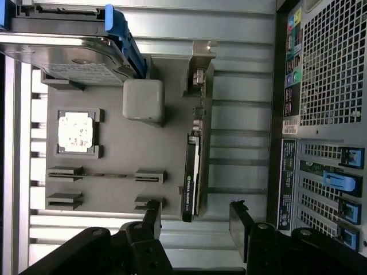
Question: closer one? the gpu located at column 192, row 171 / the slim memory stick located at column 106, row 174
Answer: The gpu is nearer the lens.

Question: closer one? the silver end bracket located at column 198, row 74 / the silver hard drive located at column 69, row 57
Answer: The silver hard drive is nearer the lens.

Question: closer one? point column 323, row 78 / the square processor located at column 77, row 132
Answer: Point column 323, row 78 is nearer the lens.

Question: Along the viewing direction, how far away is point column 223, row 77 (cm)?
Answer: Roughly 30.1 cm from the viewpoint.

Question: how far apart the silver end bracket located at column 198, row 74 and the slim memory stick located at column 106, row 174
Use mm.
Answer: Roughly 170 mm.

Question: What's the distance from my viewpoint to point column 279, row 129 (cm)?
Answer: 28.8 cm.

